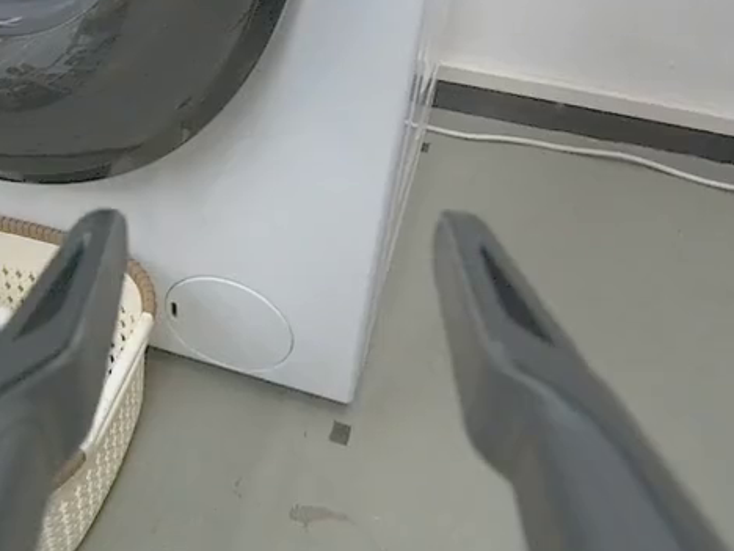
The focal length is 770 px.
Prompt: Quick one: depth of pixel (8, 371)? [centimetres] Round it.
Response: 8

Prompt: Estimate how far from the lens pixel (372, 531) is. [centimetres] Round it.
Response: 64

Prompt: camera to pixel (708, 40) distance pls
[centimetres] Round it.
Response: 93

Prompt: Length of the straight line joining pixel (367, 536) and pixel (708, 40)? [centimetres] Round it.
Response: 69

Prompt: Distance of pixel (606, 220) from the lens? [centimetres] Round it.
Response: 94

Prompt: Farther one, pixel (631, 325) or pixel (367, 536)?
Response: pixel (631, 325)

Prompt: So how far away from us is pixel (174, 259) in this picture? [centimetres] Round it.
Response: 59

